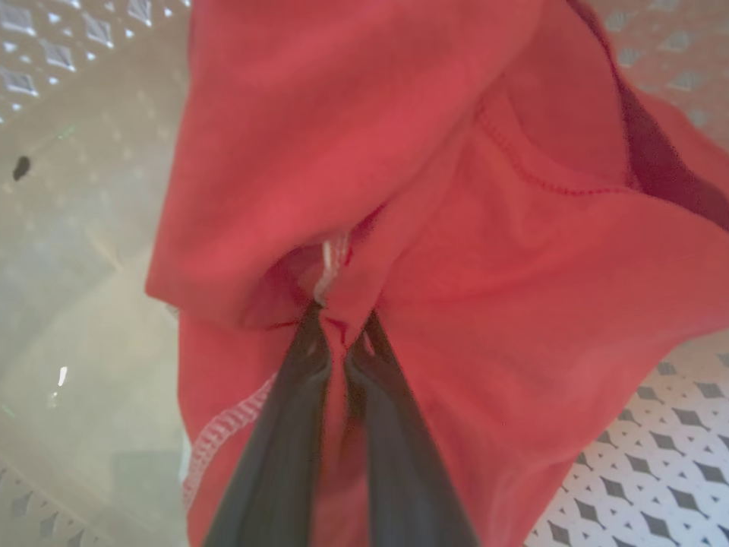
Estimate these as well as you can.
The point at (42, 217) appears at a camera distance of 117 mm.
Going straight from the point at (7, 324) to the point at (79, 512) covers 84 mm.
Of the point at (642, 68) and the point at (95, 525), the more distant from the viewpoint is the point at (642, 68).
When the point at (7, 324) and the point at (79, 512) are compared by distance to the camera, the closer is the point at (7, 324).
The range from the camera to the point at (130, 410) is 142 mm.
The camera's distance to the point at (172, 528) comes out to 161 mm.
